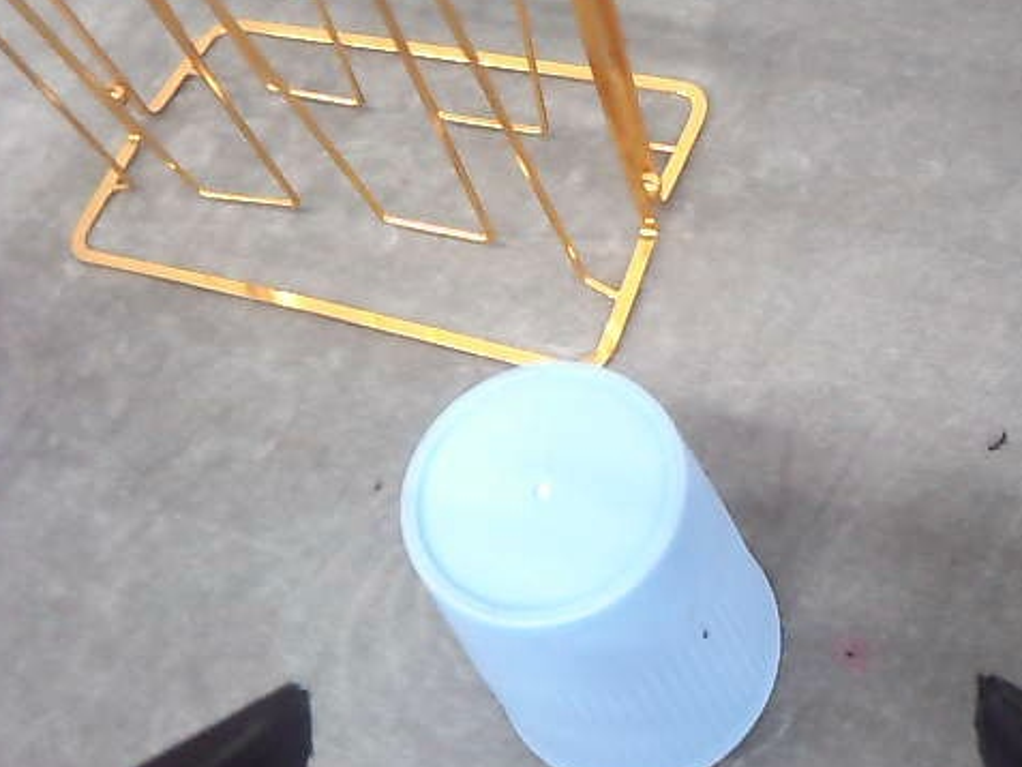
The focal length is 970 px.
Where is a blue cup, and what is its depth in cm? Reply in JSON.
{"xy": [575, 547], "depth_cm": 17.8}
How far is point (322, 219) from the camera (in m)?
0.368
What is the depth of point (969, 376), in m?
0.300
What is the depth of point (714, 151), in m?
0.353
